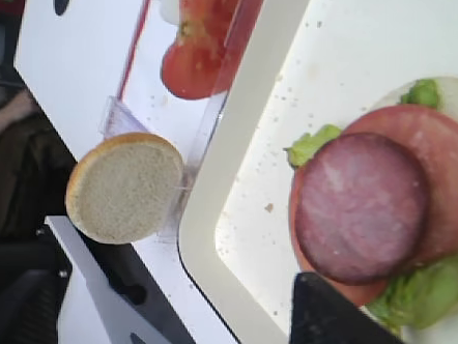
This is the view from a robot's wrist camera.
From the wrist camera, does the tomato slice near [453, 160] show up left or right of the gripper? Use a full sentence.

The lateral correction needed for the tomato slice near [453, 160] is to the right.

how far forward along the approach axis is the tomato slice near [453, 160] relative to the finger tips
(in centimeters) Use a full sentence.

The approach-axis offset between the TCP and the tomato slice near [453, 160] is 7.6 cm.

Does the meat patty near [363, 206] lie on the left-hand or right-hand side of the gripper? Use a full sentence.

With the gripper as reference, the meat patty near [363, 206] sits to the right.

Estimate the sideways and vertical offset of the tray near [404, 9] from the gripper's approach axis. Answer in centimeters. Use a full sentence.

The in-plane displacement from the gripper axis to the tray near [404, 9] amounts to 10.7 cm to the right and 5.7 cm up.

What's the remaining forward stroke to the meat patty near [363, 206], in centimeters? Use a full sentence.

To be level with the meat patty near [363, 206], the gripper must still advance 7.9 cm.

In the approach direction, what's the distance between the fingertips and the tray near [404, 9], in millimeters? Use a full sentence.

Along the gripper's pointing direction, the tray near [404, 9] lies ahead of the fingertips by 145 mm.

